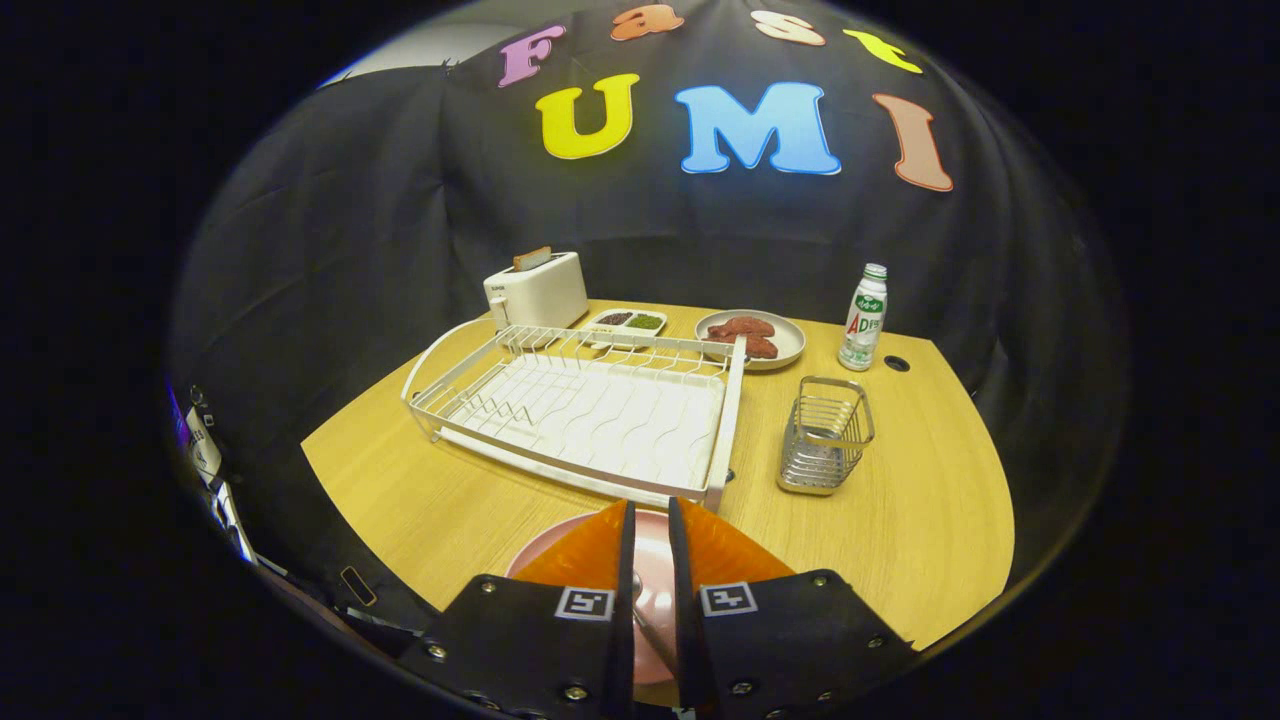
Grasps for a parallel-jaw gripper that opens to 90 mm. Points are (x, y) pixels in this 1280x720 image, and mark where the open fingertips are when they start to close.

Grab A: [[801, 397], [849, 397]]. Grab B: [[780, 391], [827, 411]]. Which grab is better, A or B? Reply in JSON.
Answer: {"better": "B", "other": "finger_hits_object"}

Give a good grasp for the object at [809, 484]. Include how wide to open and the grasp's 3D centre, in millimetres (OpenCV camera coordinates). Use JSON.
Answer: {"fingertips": [[782, 430], [865, 460]], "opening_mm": 90, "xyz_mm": [162, 77, 265]}

